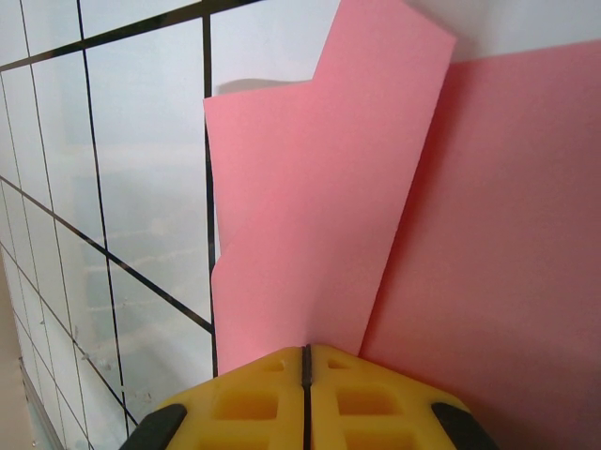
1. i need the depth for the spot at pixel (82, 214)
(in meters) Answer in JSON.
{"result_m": 0.211}
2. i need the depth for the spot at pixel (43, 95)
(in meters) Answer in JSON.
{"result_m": 0.224}
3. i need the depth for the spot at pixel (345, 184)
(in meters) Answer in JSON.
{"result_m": 0.075}
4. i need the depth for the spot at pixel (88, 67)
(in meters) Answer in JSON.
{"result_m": 0.165}
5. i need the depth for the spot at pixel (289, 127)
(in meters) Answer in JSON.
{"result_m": 0.083}
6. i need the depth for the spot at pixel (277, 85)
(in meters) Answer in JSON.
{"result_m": 0.086}
